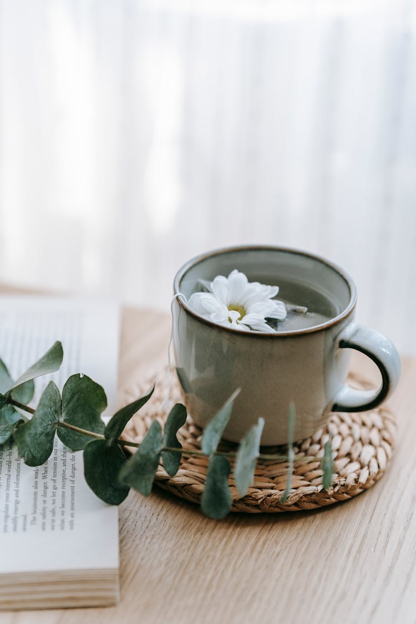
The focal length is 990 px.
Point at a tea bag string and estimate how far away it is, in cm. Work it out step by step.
Position in the image: (170, 345)
Endpoints: (165, 409), (177, 293)
Apparent span = sqrt((177 - 165)^2 + (409 - 293)^2) = 117 px
Real span: about 6.5 cm
Distance from the camera = focal length * real span / apparent span = 990 * 6.5 / 117 = 55.0 cm
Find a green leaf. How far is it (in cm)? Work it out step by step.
Position in the image: (290, 449)
Endpoints: (284, 502), (292, 403)
Apparent span = sqrt((292 - 284)^2 + (502 - 403)^2) = 99 px
Real span: about 4.2 cm
Distance from the camera = focal length * real span / apparent span = 990 * 4.2 / 99 = 42.0 cm
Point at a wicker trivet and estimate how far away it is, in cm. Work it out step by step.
Position in the image: (269, 483)
Endpoints: (123, 435), (387, 463)
Apparent span = sqrt((387 - 123)^2 + (463 - 435)^2) = 265 px
Real span: about 13.6 cm
Distance from the camera = focal length * real span / apparent span = 990 * 13.6 / 265 = 50.8 cm
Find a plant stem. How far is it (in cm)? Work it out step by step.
Position in the image: (163, 449)
Endpoints: (9, 401), (315, 458)
Apparent span = sqrt((315 - 9)^2 + (458 - 401)^2) = 311 px
Real span: about 14.3 cm
Distance from the camera = focal length * real span / apparent span = 990 * 14.3 / 311 = 45.5 cm
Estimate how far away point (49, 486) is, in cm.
47.5
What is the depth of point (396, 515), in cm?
49.2
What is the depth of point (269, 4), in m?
0.736
